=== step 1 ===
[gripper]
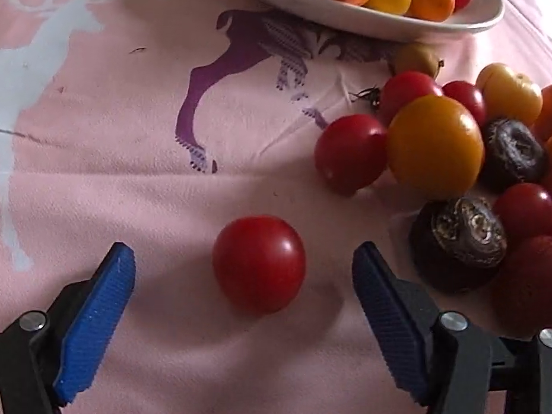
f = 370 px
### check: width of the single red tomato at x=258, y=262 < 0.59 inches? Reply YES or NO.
NO

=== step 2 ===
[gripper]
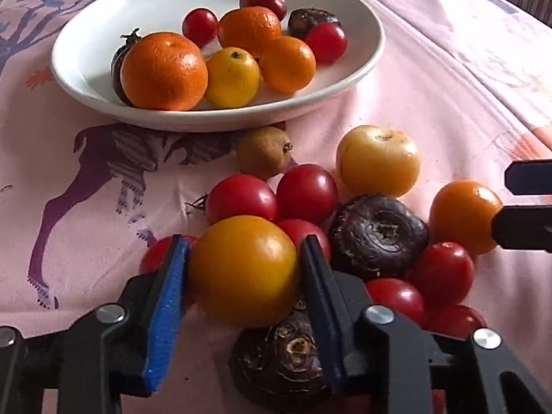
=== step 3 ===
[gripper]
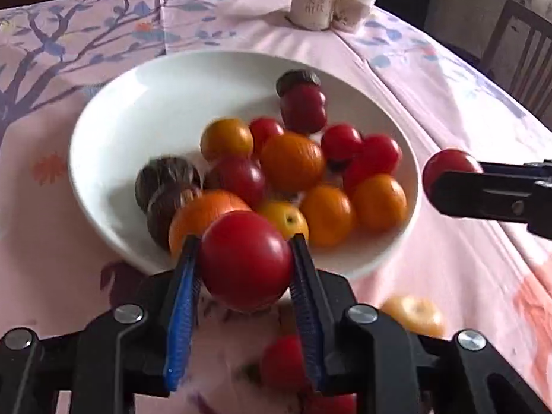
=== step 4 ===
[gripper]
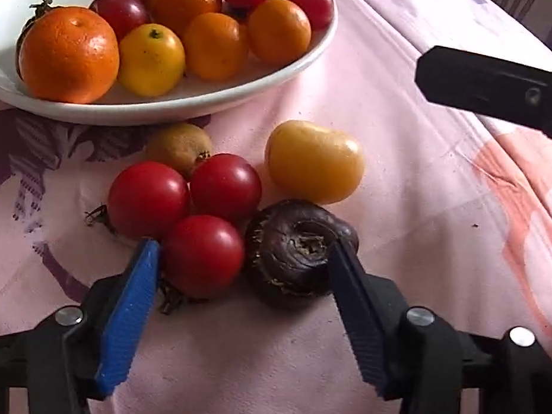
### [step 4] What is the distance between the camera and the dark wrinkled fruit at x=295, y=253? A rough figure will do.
5 inches

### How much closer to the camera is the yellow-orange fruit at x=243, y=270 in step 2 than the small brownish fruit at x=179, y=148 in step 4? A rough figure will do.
2 inches

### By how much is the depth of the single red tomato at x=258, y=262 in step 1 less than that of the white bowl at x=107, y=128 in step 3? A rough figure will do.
6 inches

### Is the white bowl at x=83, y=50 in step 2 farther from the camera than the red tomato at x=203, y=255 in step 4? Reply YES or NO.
YES

